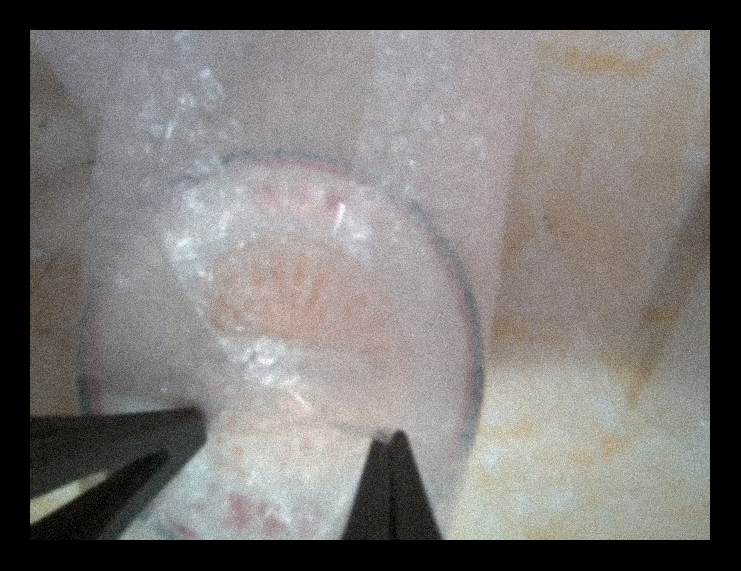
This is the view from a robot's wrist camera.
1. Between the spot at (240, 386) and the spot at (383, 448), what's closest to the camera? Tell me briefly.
The spot at (383, 448), it seems.
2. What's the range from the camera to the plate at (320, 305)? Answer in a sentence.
It's 0.146 m away.
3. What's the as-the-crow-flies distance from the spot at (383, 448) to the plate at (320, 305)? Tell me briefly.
roughly 0.074 m
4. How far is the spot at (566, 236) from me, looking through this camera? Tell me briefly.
Roughly 0.165 m from the viewpoint.
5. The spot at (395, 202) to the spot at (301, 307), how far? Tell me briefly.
0.066 m
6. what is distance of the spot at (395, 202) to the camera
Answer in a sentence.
It's about 0.147 m away.
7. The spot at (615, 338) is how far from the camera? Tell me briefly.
0.167 m, roughly.
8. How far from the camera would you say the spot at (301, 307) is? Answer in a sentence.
It's 0.146 m away.
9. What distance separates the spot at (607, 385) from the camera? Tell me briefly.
0.167 m or so.
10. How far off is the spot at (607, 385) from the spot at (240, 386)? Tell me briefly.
Best guess: 0.198 m.
